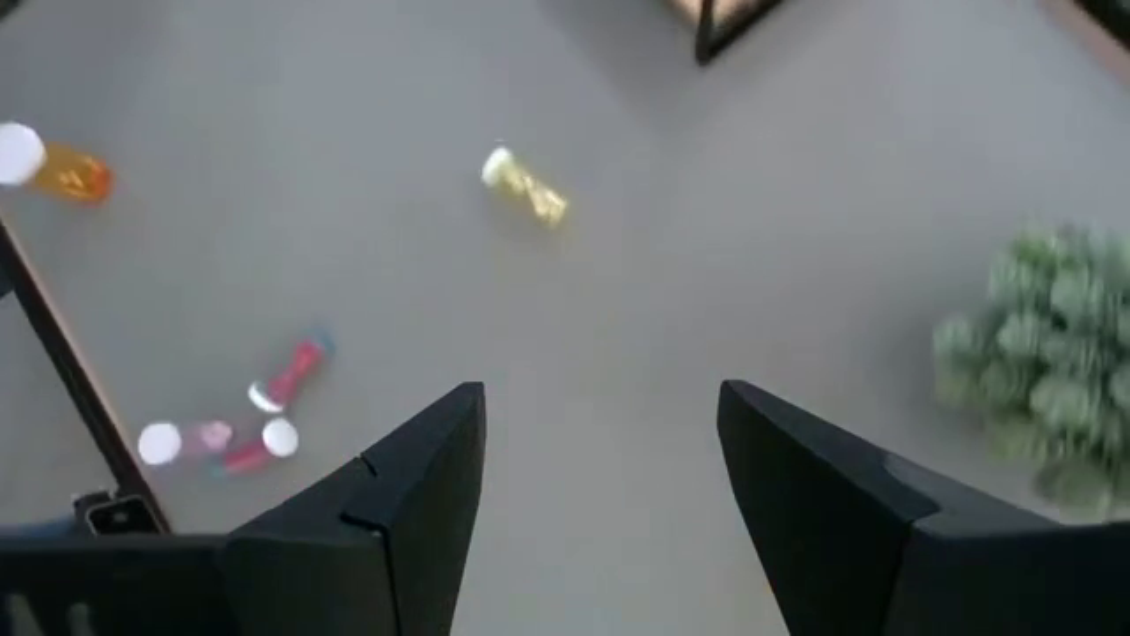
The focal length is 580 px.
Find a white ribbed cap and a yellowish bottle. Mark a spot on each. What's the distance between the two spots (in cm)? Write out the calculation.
White ribbed cap: pixel (279, 433), depth ≈ 40.8 cm
Yellowish bottle: pixel (507, 177), depth ≈ 40.0 cm
Offset in the image plane ≈ 24.2 cm
Depth offset = 40.8 - 40.0 = 0.8 cm
Distance = sqrt(offset in the image plane^2 + depth offset^2) = sqrt(24.2^2 + 0.8^2) = 24.2 cm
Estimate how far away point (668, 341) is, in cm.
38.4
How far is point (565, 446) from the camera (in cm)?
38.8
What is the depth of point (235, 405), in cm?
43.2
